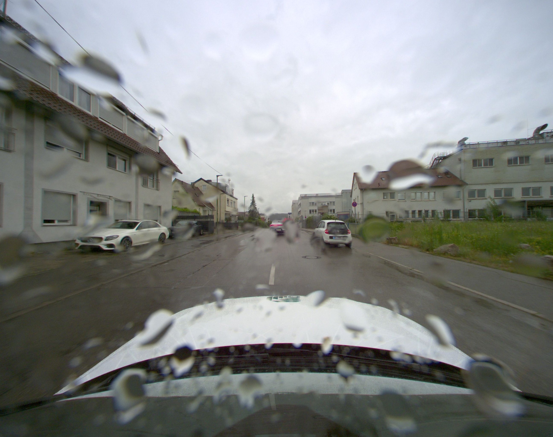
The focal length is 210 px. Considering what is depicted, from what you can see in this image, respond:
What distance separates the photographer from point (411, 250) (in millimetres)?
9646

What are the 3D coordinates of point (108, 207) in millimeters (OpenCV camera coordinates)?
(-10169, -586, 12248)

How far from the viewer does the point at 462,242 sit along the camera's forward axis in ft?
31.8

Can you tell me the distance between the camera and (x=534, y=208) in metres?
31.5

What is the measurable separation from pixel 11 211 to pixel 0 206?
13.6 inches

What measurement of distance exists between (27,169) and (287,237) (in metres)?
15.1

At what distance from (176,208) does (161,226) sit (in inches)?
575

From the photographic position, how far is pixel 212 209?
109ft

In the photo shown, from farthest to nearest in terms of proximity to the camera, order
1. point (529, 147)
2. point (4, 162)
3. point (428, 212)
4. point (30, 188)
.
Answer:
point (529, 147)
point (428, 212)
point (30, 188)
point (4, 162)

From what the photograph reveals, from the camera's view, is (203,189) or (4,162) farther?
(203,189)

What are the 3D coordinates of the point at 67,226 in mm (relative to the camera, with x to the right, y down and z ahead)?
(-10193, 454, 9886)

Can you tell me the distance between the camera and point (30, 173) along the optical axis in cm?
843

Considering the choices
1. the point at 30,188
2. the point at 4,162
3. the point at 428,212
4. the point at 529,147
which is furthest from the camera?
the point at 529,147

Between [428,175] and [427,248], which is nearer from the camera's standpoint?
[427,248]

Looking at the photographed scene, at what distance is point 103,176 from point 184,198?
19034mm

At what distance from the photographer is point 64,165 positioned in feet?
32.1

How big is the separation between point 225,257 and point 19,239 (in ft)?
26.3

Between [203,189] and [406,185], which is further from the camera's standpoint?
[203,189]

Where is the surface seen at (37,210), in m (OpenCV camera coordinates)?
(-10.19, -0.27, 8.68)

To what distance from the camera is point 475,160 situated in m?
33.3

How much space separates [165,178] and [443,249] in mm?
20203

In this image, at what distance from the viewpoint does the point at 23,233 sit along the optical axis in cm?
821

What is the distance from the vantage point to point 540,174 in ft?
103
